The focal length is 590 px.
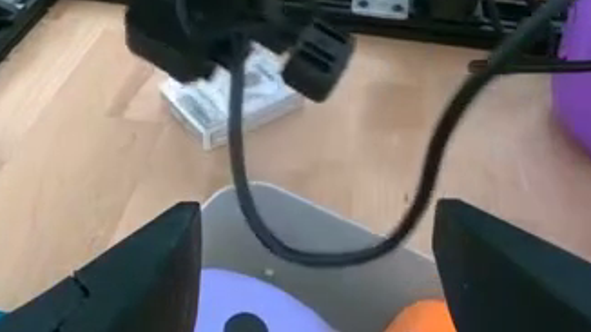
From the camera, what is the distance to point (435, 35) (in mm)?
516

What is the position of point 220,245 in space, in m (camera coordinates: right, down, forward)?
(-0.037, 0.038, 0.289)

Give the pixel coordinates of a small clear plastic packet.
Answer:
(218,102)

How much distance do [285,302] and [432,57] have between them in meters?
0.33

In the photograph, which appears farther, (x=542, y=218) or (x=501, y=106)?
(x=501, y=106)

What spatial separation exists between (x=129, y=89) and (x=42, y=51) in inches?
3.82

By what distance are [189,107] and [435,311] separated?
0.27 m

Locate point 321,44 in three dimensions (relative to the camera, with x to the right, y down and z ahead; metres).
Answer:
(0.015, -0.072, 0.342)

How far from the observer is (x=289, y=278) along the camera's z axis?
1.030ft

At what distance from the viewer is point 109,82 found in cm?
45.6

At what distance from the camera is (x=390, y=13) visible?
1.676 feet

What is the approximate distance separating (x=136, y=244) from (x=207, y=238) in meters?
0.20

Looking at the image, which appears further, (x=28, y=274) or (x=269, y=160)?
(x=269, y=160)

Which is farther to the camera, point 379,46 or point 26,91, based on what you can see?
point 379,46

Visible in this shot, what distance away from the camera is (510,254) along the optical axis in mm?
83

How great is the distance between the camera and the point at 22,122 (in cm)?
41.8

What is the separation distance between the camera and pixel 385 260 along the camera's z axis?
0.27 m

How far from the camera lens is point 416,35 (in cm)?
51.7
